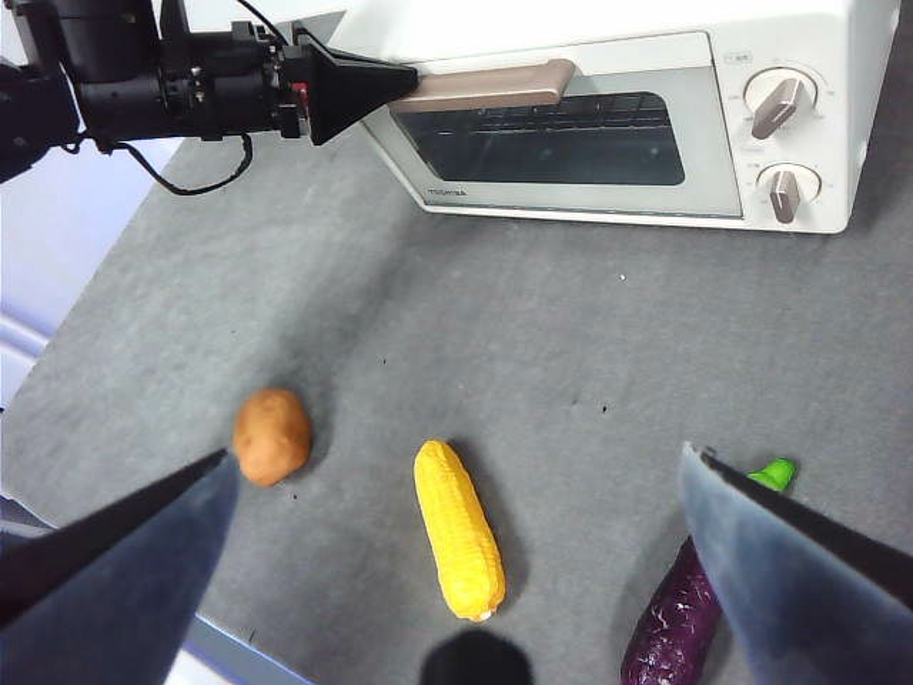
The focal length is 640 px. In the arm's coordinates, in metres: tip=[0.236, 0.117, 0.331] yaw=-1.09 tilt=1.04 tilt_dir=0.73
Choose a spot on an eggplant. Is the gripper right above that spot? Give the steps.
Eggplant: pixel (684, 627)
Going straight down, the gripper lands at: (668, 672)
Error right in the image ~ 0.012 m
Error up in the image ~ 0.021 m
Image right, in the arm's axes = (cos(yaw), sin(yaw)) = (cos(-1.09), sin(-1.09)) = (0.462, -0.887)
Image up, in the arm's axes = (-sin(yaw), cos(yaw)) = (0.887, 0.462)
Move = error right * image right + error up * image up = 0.012 * (0.462, -0.887) + 0.021 * (0.887, 0.462) = (0.024, -0.001) m
Goal = tip + move = (0.236, 0.117) + (0.024, -0.001) = (0.260, 0.116) m
Distance to move = sqrt(0.024**2 + (-0.001)**2) = 0.024 m
Lined up (within 0.02 m)? 0.024 >= 0.02, so no
